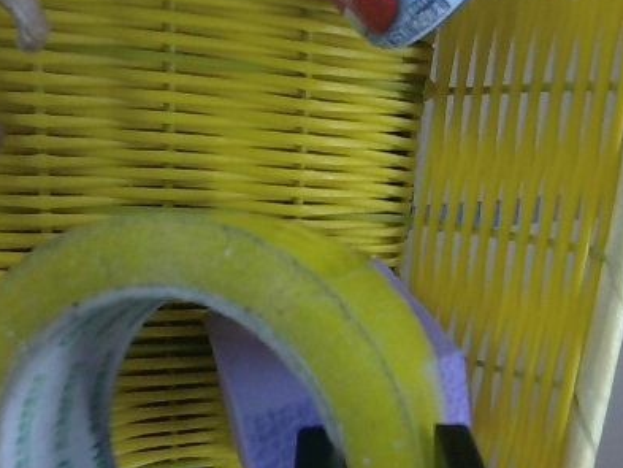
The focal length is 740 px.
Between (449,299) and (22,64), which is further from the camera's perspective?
(449,299)

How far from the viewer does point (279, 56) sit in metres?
0.21

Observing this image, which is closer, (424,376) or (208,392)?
(424,376)

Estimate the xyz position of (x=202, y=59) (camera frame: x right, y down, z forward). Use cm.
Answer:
(-3.0, -4.8, 20.3)

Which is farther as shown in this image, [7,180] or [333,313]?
[7,180]

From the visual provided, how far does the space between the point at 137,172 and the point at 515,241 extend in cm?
11.1

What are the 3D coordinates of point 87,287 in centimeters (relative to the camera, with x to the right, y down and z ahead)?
(-4.6, 1.1, 15.5)

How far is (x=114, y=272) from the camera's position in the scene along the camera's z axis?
0.501ft

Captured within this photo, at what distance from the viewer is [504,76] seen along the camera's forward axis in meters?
0.21

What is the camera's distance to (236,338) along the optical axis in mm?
210

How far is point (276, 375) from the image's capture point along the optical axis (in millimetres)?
188

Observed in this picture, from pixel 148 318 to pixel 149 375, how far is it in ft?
0.06

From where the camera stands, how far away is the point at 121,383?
0.738 feet

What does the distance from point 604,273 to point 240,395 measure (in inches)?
3.98

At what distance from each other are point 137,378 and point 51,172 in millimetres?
68

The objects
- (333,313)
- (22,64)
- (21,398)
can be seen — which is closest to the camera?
(333,313)

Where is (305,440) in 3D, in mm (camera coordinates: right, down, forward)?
(-1, 42, 151)

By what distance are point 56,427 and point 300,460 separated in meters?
0.07

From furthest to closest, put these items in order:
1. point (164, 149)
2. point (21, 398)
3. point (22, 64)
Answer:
point (164, 149), point (22, 64), point (21, 398)

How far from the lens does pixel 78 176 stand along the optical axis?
20.3 centimetres

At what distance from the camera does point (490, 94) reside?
0.21 meters

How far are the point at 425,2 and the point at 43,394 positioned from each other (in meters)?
0.13

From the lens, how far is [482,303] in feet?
0.74
